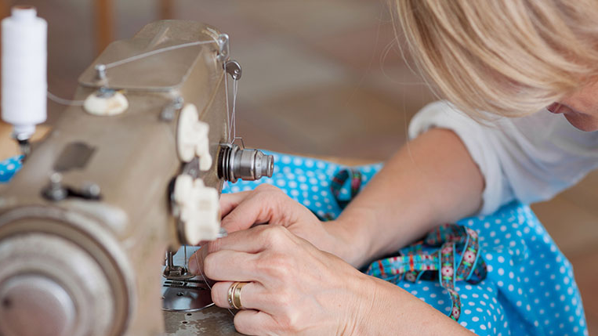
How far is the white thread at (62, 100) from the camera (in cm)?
134.2
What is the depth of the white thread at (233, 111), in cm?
152.6
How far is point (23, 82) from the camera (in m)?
1.288
